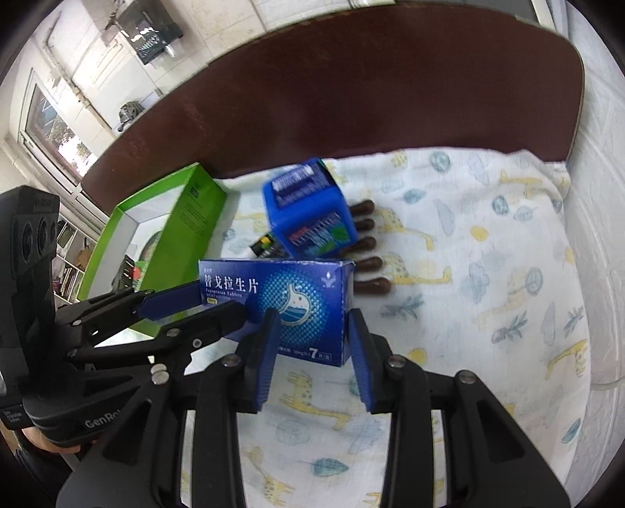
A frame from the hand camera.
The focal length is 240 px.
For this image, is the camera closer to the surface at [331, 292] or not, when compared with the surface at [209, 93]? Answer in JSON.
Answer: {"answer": true}
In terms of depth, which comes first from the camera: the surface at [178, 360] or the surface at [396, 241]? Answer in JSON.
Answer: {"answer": "surface at [178, 360]"}
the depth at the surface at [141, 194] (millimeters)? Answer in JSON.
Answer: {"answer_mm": 316}
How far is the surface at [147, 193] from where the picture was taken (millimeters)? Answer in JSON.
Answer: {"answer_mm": 314}
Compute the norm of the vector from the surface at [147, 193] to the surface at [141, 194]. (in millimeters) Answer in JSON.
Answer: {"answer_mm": 18}
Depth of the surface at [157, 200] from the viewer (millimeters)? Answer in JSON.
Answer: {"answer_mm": 328}
